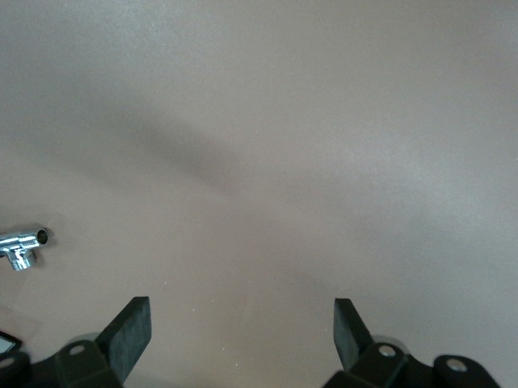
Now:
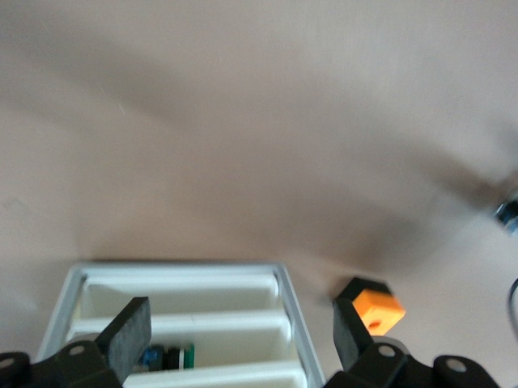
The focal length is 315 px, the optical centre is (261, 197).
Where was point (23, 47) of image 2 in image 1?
[175, 322]
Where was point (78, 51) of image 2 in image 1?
[214, 325]
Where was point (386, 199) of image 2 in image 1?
out of view
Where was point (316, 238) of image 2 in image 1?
out of view
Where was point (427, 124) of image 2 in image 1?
out of view
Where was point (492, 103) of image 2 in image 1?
out of view
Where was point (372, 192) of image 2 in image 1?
out of view
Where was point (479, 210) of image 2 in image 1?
out of view
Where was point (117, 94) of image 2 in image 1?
[236, 354]
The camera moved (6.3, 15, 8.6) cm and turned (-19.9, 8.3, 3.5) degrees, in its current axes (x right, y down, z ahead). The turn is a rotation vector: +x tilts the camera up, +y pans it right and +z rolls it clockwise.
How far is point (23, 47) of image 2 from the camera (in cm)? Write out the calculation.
Same point in image 1: (175, 322)
Lens distortion: small
Without the rotation = (175, 322) rotated by (19.9, -8.3, -3.5) degrees = (136, 216)
Parallax in y = 216 − 47 = 169 px
Pixels from centre = 216 − 197 = 19 px
Depth = (focal length × move down − pixels from centre × move ahead) ÷ parallax = (315 × 15 − 19 × 8.6) ÷ 169 = (4725 − 163.4) ÷ 169 = 4561.6 ÷ 169 = 27.0 cm
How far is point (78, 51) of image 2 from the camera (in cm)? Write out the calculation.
Same point in image 1: (214, 325)
Lens distortion: small
Without the rotation = (214, 325) rotated by (19.9, -8.3, -3.5) degrees = (175, 215)
Parallax in y = 215 − 51 = 164 px
Pixels from centre = 215 − 197 = 18 px
Depth = (focal length × move down − pixels from centre × move ahead) ÷ parallax = (315 × 15 − 18 × 8.6) ÷ 164 = (4725 − 154.8) ÷ 164 = 4570.2 ÷ 164 = 27.9 cm
